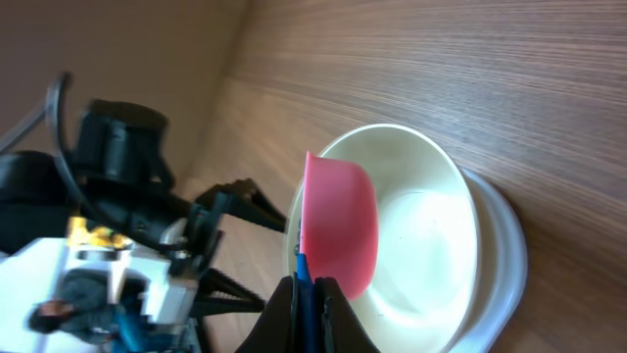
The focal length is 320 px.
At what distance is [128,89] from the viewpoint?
0.786 m

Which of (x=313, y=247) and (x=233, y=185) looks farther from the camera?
(x=233, y=185)

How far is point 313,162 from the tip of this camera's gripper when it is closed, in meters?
0.066

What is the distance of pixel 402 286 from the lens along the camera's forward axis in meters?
0.252

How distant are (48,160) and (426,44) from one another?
14.98 inches

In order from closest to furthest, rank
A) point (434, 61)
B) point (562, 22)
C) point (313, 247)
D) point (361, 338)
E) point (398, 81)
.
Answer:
point (361, 338) → point (313, 247) → point (562, 22) → point (434, 61) → point (398, 81)

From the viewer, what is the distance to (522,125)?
242 millimetres

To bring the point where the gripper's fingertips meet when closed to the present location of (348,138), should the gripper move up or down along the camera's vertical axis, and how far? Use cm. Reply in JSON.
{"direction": "up", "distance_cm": 6.4}

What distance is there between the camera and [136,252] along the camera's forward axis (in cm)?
23.4

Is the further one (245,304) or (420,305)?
(245,304)

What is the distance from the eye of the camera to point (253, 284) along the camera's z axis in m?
0.518

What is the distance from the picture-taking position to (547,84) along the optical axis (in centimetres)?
23.4

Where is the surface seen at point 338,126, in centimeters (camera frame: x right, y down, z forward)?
(3.7, -6.5, 42.1)

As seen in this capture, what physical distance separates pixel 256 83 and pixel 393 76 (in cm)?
38.6

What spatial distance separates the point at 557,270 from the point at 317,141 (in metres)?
0.309

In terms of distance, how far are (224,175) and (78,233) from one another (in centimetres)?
44.1

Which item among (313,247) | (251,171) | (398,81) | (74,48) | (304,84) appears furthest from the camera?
(74,48)

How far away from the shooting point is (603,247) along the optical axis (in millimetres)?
193

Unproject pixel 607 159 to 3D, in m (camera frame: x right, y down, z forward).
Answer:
(0.188, -0.011, 0.199)

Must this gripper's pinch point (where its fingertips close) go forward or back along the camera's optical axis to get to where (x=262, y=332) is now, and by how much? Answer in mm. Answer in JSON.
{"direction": "back", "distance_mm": 33}

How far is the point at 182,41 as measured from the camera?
2.594 feet

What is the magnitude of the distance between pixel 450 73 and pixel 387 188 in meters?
0.130

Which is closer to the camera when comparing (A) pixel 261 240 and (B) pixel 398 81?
(B) pixel 398 81

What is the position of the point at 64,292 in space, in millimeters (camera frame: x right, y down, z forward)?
(-217, 103, 278)

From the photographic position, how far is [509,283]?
20.6 cm

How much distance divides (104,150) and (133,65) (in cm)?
60.8

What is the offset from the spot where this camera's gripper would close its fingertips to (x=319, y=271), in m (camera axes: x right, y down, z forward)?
(0.004, 0.002, 0.030)
